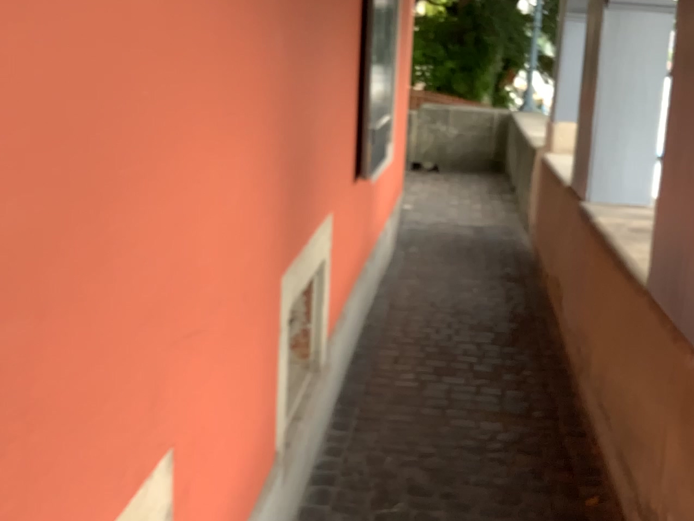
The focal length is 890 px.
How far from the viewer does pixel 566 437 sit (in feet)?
10.7

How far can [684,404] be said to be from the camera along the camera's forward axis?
209cm

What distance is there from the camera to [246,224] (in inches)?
71.9

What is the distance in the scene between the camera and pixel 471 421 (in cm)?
336

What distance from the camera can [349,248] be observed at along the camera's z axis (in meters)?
3.69

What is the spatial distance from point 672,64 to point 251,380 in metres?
1.41

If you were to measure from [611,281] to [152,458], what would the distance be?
2236 millimetres

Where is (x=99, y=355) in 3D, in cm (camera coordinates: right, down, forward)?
(-30, 11, 109)

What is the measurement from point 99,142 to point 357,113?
261 cm

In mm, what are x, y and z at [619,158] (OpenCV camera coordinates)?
(1276, -477, 4067)

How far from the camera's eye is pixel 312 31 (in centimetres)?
245

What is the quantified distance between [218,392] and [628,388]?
1.56 metres

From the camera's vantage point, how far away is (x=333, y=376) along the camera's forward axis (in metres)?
3.43

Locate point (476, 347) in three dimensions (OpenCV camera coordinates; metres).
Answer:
(0.62, 0.41, 4.20)

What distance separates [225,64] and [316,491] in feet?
5.37

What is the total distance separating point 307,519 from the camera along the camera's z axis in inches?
104

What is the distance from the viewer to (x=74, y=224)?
0.98 metres
